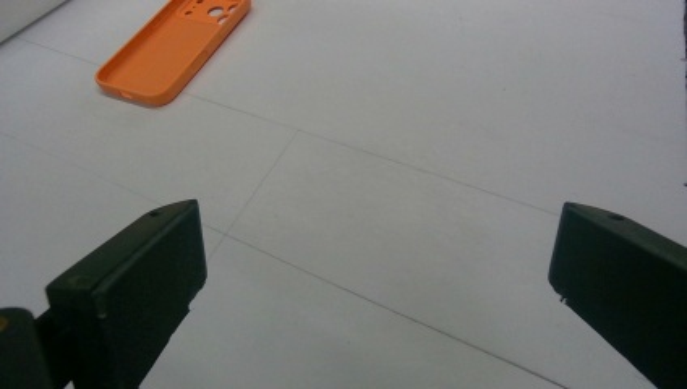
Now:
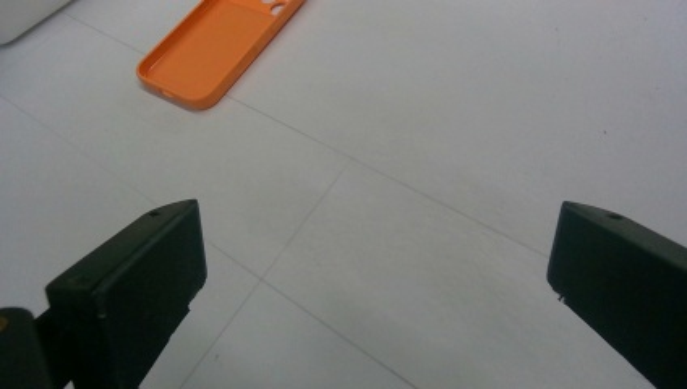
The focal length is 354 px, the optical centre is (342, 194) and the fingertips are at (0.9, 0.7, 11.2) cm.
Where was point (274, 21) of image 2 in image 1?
[220, 29]
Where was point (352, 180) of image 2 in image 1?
[300, 147]
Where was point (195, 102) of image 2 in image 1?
[153, 99]
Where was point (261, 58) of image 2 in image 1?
[213, 59]
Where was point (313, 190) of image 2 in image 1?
[266, 159]
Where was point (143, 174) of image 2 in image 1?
[108, 164]
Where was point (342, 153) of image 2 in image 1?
[290, 127]
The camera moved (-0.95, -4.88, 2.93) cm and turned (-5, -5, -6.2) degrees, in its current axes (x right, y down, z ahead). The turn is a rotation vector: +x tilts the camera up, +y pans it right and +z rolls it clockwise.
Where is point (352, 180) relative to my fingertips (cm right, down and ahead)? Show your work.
Same point in image 1: (300, 147)
Lens distortion: small
Corrected for the turn = (300, 147) rotated by (5, 5, 6.2) degrees = (338, 113)
Disparity in y = 113 - 180 = -67 px
Pixels from centre = 113 - 194 = -81 px
Depth = (focal length × move down - pixels from centre × move ahead) / disparity = (354 × (-4.88) - (-81) × 2.93) / (-67) = (-1727.52 - (-237.33)) / (-67) = -1490.19 / (-67) = 22.2 cm
Right of the camera = (x - centre x) × depth / focal length = (352 - 342) × 22.2 / 354 = 0.6 cm
Down from the camera = (y - centre y) × depth / focal length = (180 - 194) × 22.2 / 354 = -0.9 cm
Offset = (right, down, depth) - fingertips = (0.6, -0.9, 22.2) - (0.9, 0.7, 11.2) = (-0.3, -1.6, 11.0) cm
If I closed now, would that point be between the fingertips? no
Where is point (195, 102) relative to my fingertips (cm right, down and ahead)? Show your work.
Same point in image 1: (153, 99)
Lens distortion: small
Corrected for the turn = (153, 99) rotated by (5, 5, 6.2) degrees = (199, 51)
Disparity in y = 51 - 102 = -51 px
Pixels from centre = 51 - 194 = -143 px
Depth = (focal length × move down - pixels from centre × move ahead) / disparity = (354 × (-4.88) - (-143) × 2.93) / (-51) = (-1727.52 - (-418.99)) / (-51) = -1308.53 / (-51) = 25.7 cm
Right of the camera = (x - centre x) × depth / focal length = (195 - 342) × 25.7 / 354 = -10.7 cm
Down from the camera = (y - centre y) × depth / focal length = (102 - 194) × 25.7 / 354 = -6.7 cm
Offset = (right, down, depth) - fingertips = (-10.7, -6.7, 25.7) - (0.9, 0.7, 11.2) = (-11.6, -7.4, 14.5) cm
If I closed now, would that point be between the fingertips? no
